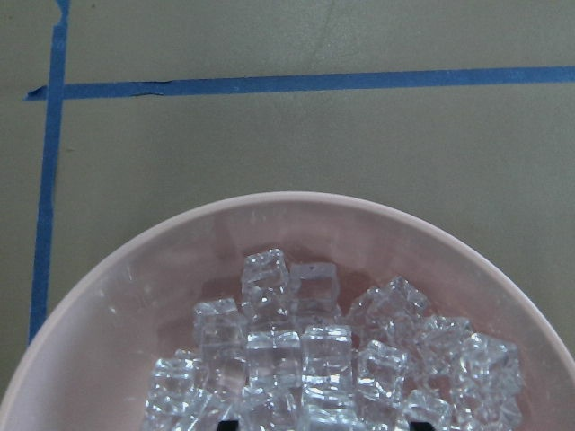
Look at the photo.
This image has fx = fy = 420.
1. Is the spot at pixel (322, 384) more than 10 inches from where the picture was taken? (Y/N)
N
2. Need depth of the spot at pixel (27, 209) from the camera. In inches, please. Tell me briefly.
Along the camera's viewing axis, the spot at pixel (27, 209) is 9.9 inches out.
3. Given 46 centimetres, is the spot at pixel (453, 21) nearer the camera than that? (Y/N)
Y
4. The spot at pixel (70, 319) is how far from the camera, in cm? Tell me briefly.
Looking through the camera, the spot at pixel (70, 319) is about 14.6 centimetres away.
